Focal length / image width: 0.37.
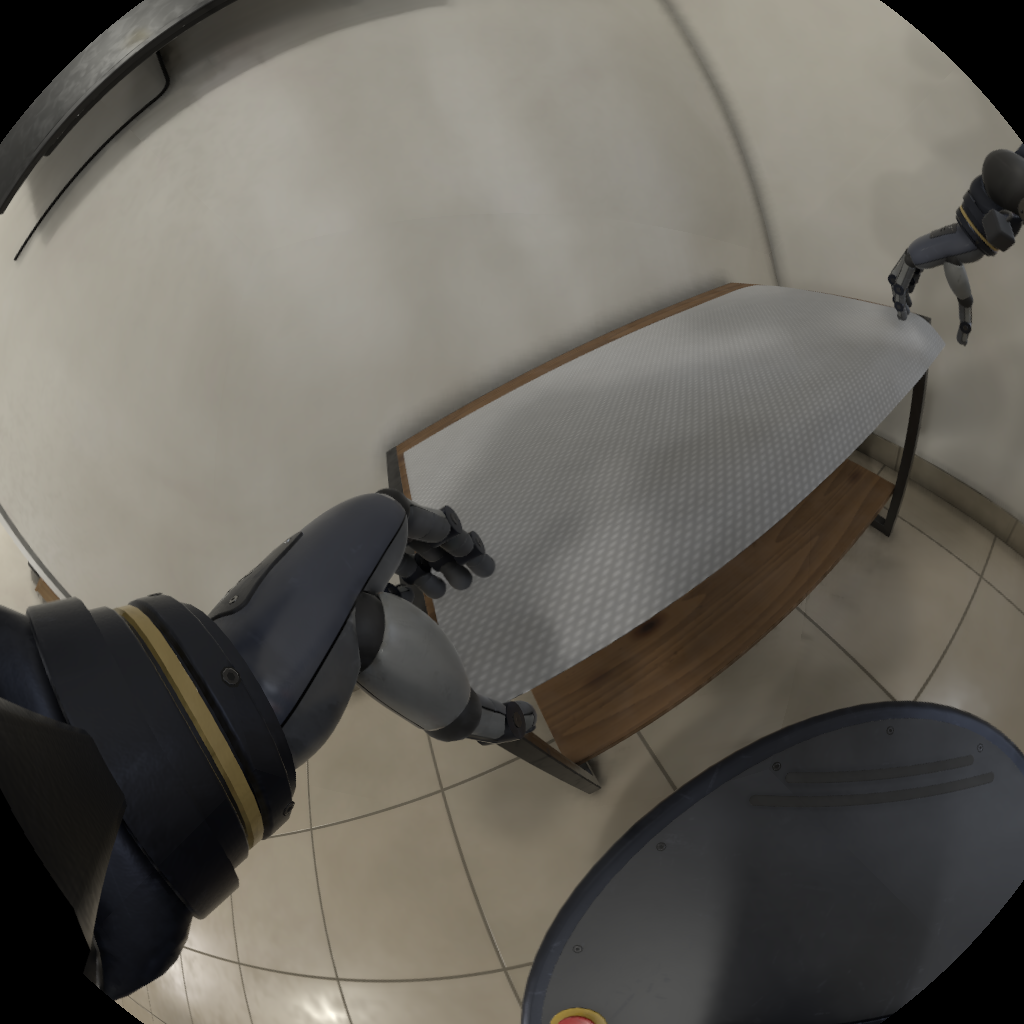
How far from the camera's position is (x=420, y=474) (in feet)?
1.412

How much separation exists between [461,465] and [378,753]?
2.158 ft

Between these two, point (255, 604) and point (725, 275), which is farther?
point (725, 275)

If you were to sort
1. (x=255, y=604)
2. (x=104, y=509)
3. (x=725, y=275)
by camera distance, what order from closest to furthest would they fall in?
(x=255, y=604) → (x=104, y=509) → (x=725, y=275)

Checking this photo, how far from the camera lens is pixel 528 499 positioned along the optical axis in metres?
0.307

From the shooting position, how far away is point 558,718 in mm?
480

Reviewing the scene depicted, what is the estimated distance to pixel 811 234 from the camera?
0.483 metres

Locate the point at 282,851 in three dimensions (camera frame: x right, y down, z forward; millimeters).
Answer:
(-519, 767, 498)

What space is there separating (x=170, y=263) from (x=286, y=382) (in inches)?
11.74

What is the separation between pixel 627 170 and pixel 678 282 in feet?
0.798

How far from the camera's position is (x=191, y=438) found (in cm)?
45.5

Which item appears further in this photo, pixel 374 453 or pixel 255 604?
pixel 374 453

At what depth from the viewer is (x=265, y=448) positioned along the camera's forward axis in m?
0.514

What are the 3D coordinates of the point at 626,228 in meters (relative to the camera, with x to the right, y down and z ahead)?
(0.203, -0.502, 0.521)

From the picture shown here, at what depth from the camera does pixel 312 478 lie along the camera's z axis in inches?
22.30

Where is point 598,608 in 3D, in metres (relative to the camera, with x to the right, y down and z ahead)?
(0.050, 0.055, 0.210)

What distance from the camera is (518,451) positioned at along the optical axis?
37.6 cm

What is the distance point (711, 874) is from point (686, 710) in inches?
14.15

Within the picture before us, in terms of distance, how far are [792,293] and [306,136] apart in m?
0.803

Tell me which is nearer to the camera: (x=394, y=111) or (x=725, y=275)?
(x=394, y=111)

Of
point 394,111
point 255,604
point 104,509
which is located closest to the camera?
point 255,604

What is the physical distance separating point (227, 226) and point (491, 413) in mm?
506

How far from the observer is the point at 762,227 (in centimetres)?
57.7
